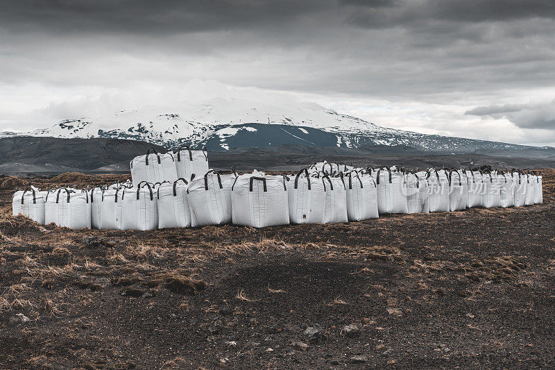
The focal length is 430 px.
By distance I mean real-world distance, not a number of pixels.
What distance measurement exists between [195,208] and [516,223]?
8190mm

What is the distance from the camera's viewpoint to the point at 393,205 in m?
11.9

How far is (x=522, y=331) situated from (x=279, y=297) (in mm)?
2547

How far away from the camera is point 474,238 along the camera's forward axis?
8922 mm

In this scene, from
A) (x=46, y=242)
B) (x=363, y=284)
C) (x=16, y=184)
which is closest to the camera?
(x=363, y=284)

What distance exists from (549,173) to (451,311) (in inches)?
1288

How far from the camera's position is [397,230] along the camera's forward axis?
9.73 metres

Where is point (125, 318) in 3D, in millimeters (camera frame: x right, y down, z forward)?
(-1548, 1367, 4348)

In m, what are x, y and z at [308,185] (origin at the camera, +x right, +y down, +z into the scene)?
(0.71, 0.02, 9.74)

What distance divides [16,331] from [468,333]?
169 inches

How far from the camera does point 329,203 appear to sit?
10.2 meters

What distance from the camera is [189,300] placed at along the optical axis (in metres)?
4.86

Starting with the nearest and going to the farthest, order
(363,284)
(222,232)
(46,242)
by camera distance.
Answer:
(363,284), (46,242), (222,232)

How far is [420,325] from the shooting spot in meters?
4.43

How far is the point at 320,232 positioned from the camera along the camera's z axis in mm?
9039

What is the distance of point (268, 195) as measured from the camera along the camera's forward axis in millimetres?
9281

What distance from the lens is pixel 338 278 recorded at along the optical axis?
18.8 feet

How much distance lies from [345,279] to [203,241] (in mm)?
3301

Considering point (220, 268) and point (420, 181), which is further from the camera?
point (420, 181)

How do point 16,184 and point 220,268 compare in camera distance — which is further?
point 16,184

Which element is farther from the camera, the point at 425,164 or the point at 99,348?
the point at 425,164

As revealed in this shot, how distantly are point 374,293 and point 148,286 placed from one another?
2769 mm

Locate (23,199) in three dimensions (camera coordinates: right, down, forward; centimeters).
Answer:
(-596, 34, 998)
